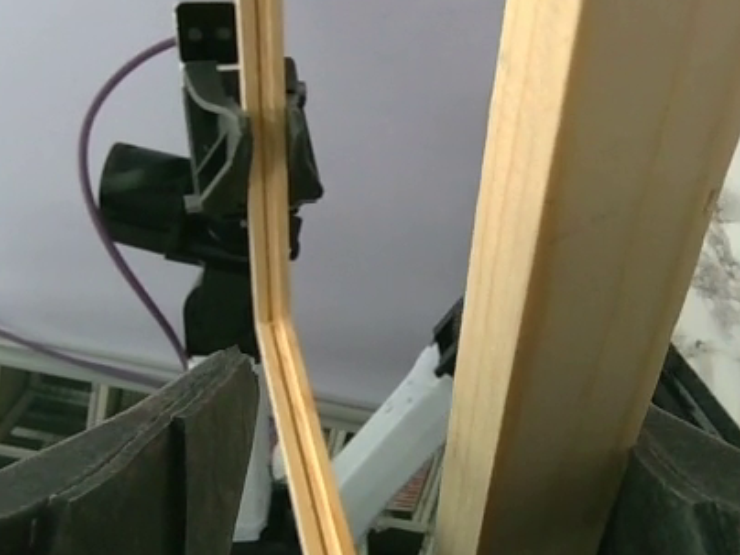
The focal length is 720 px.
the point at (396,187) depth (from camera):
840 mm
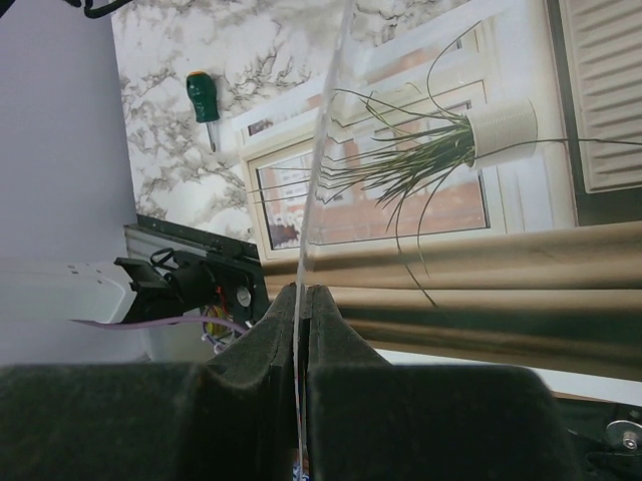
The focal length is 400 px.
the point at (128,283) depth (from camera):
461 mm
